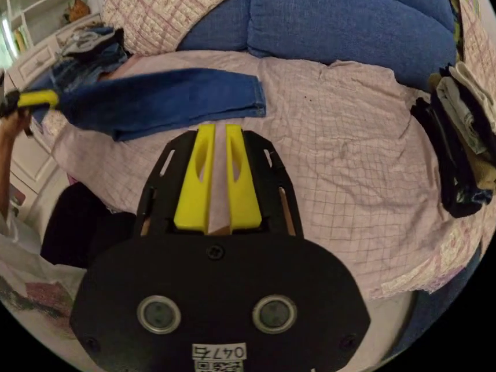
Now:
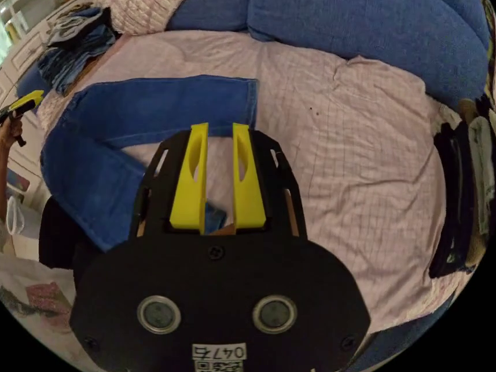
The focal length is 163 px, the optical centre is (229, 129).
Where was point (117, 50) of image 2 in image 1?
[130, 66]
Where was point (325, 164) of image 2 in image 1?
[323, 129]
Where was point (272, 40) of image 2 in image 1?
[268, 55]
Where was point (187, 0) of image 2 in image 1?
[198, 24]
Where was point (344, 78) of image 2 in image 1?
[327, 76]
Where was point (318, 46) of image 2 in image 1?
[304, 56]
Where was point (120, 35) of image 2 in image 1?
[131, 55]
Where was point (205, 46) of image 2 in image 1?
[214, 62]
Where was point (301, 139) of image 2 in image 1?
[302, 115]
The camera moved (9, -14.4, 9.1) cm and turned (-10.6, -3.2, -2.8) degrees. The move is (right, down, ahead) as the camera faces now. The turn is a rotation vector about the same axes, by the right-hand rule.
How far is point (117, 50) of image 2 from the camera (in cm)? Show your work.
In image 1: (130, 66)
Lens distortion: too large to triangulate
Depth ≈ 82.1 cm
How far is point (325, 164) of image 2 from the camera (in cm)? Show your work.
In image 1: (323, 129)
Lens distortion: too large to triangulate
Depth ≈ 32.7 cm
